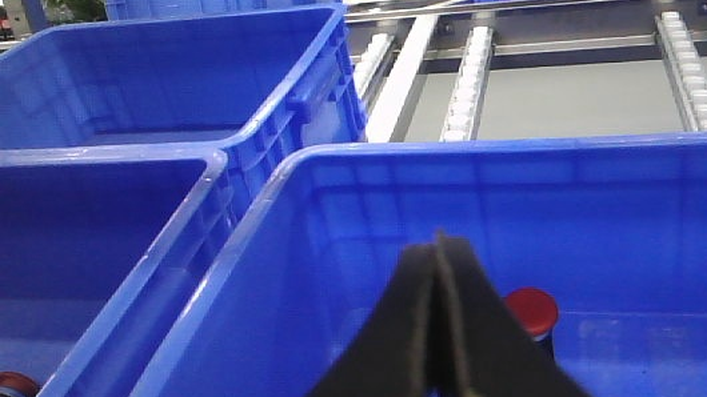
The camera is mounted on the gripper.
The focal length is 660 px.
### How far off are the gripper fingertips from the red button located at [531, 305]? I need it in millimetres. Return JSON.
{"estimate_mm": 348}

